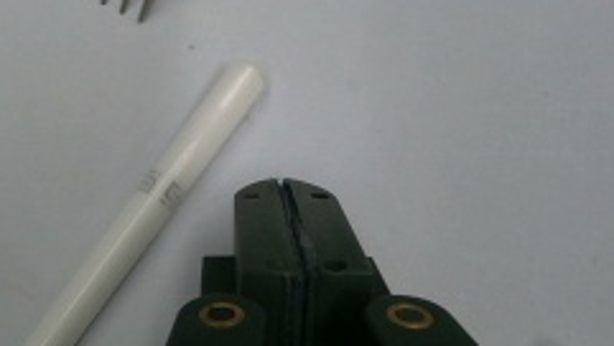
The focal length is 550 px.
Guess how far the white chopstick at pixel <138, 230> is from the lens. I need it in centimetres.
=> 11.0
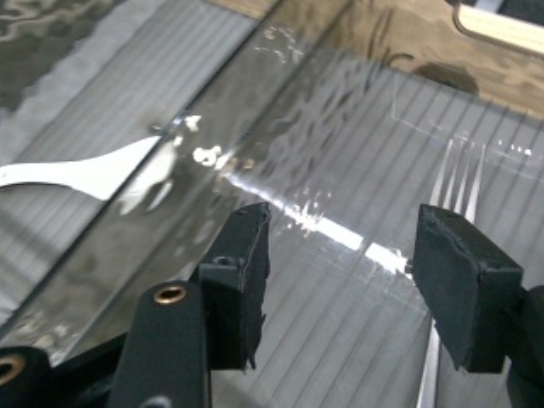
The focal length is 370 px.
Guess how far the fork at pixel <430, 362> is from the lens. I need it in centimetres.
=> 15.8
